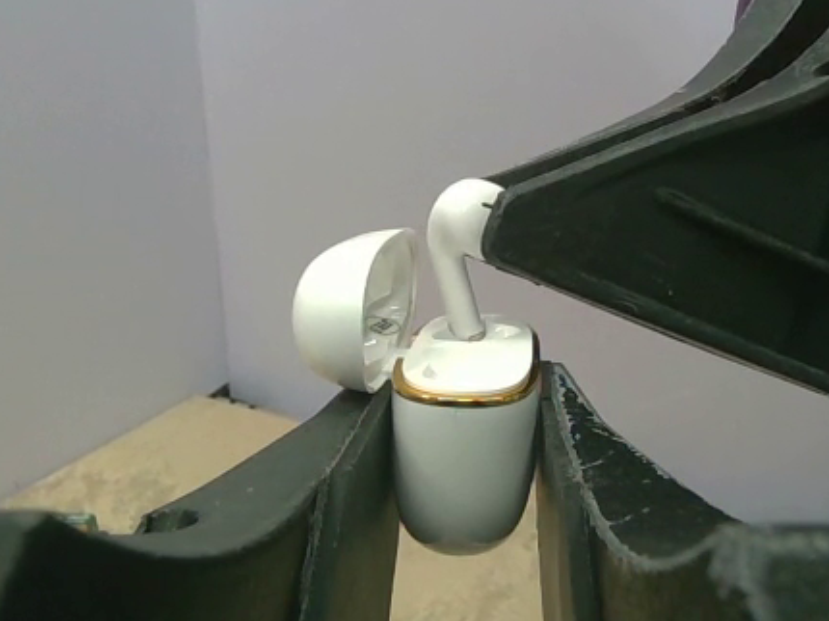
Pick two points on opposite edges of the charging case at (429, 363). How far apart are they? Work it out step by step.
Actual size ≈ 5.0 cm
Endpoints: (353, 239), (521, 513)
Size in the image = √((521 - 353)² + (513 - 239)²) = 321 px
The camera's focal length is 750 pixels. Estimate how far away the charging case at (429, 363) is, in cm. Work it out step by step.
Distance from the camera = focal length × actual size / size in the image = 750 × 5.0 / 321 = 11.7 cm
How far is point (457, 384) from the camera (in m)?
0.112
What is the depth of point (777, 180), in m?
0.155
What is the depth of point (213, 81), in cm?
82.4
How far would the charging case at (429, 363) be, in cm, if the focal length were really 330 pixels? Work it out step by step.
Distance from the camera = focal length × actual size / size in the image = 330 × 5.0 / 321 = 5.1 cm
